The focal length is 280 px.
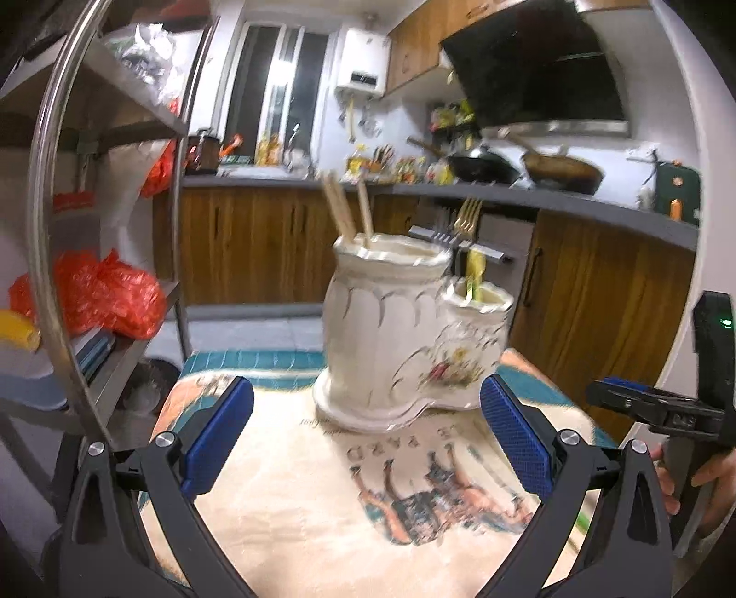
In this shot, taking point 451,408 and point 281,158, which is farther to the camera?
point 281,158

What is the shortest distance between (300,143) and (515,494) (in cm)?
222.9

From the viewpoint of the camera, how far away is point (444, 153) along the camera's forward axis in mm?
1065

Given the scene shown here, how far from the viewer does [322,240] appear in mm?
1499

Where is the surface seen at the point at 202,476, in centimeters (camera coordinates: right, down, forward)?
(-4.7, 5.1, 6.1)

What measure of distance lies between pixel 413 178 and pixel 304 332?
1.174 meters

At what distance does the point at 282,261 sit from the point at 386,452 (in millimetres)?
1379

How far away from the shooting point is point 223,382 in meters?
0.242

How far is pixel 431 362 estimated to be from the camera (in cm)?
20.4

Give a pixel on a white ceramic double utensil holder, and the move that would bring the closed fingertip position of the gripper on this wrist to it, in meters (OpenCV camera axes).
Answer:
(396, 331), offset (0.020, -0.016, 0.050)

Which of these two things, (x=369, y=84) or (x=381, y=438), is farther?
(x=369, y=84)

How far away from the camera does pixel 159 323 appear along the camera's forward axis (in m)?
0.445

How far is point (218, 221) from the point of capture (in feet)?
4.140

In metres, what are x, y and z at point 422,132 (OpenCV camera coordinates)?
(0.414, -1.217, 1.745)

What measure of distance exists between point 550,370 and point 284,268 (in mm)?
1321

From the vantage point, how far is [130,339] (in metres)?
0.353

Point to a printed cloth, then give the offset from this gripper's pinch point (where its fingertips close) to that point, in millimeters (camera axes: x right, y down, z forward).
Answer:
(322, 497), offset (-28, 98, 27)

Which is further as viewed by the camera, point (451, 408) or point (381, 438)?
point (451, 408)

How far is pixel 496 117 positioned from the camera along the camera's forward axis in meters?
1.127

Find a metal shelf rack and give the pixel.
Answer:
[41, 221]
